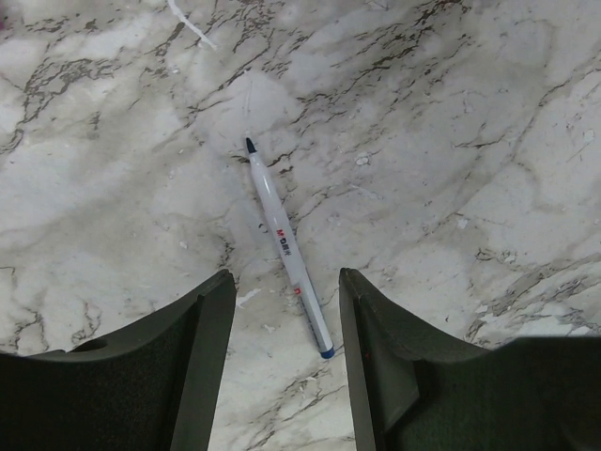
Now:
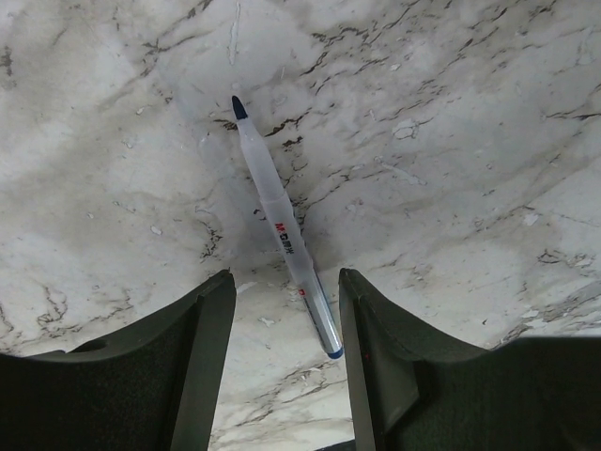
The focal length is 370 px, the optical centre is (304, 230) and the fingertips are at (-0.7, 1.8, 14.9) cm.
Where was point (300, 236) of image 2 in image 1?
[294, 242]
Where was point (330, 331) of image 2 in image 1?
[323, 331]
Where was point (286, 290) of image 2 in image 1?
[284, 295]
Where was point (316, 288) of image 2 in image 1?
[310, 289]
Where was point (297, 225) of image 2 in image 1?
[292, 233]
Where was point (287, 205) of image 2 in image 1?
[285, 216]
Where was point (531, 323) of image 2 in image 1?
[485, 318]
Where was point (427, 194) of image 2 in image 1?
[385, 206]
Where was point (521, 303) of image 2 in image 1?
[472, 298]
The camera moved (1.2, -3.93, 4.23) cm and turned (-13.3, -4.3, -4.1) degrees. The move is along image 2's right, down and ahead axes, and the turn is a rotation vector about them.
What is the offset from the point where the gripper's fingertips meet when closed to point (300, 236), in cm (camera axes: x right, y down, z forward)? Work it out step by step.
In image 1: (294, 242)
Lens distortion: small
With the camera's turn undone = (294, 242) rotated by (13.3, 4.3, 4.1) degrees = (324, 155)
Shift in y = 155 − 236 = -81 px
Pixels from centre = 155 − 230 = -75 px
Depth = (focal length × move down − pixels from centre × move ahead) / shift = (370 × (-3.93) − (-75) × 4.23) / (-81) = (-1454.1 − (-317.25)) / (-81) = -1136.85 / (-81) = 14.0 cm
Right of the camera = (x − centre x) × depth / focal length = (300 − 304) × 14.0 / 370 = -0.2 cm
Down from the camera = (y − centre y) × depth / focal length = (236 − 230) × 14.0 / 370 = 0.2 cm
From the fingertips = (right, down, depth) − fingertips = (-0.2, 0.2, 14.0) − (-0.7, 1.8, 14.9) = (0.5, -1.6, -0.9) cm
Would the fingertips close on that exact spot? maybe
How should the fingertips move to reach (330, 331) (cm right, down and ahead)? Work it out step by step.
In image 1: (323, 331)
Lens distortion: small
With the camera's turn undone = (323, 331) rotated by (13.3, 4.3, 4.1) degrees = (346, 245)
Shift in y = 245 − 331 = -86 px
Pixels from centre = 245 − 230 = 15 px
Depth = (focal length × move down − pixels from centre × move ahead) / shift = (370 × (-3.93) − 15 × 4.23) / (-86) = (-1454.1 − 63.45) / (-86) = -1517.55 / (-86) = 17.6 cm
Right of the camera = (x − centre x) × depth / focal length = (330 − 304) × 17.6 / 370 = 1.2 cm
Down from the camera = (y − centre y) × depth / focal length = (331 − 230) × 17.6 / 370 = 4.8 cm
From the fingertips = (right, down, depth) − fingertips = (1.2, 4.8, 17.6) − (-0.7, 1.8, 14.9) = (1.9, 3.0, 2.7) cm
Would the fingertips close on that exact spot? no
